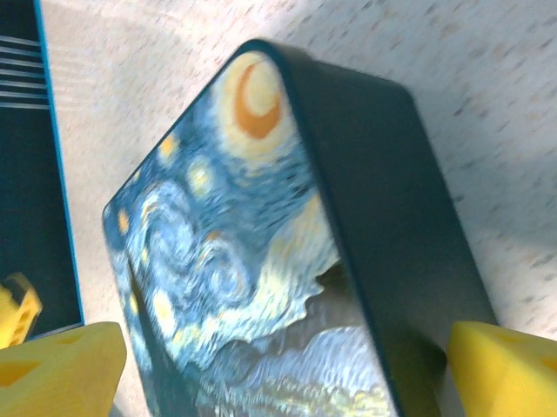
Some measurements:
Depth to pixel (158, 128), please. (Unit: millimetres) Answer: The depth of pixel (158, 128) is 300 mm.
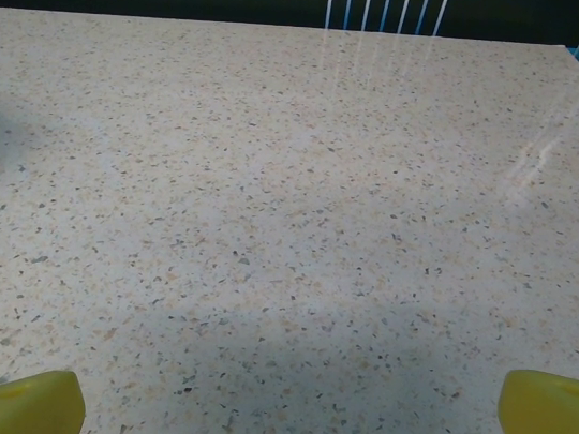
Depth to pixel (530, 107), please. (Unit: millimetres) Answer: The depth of pixel (530, 107) is 338 mm.
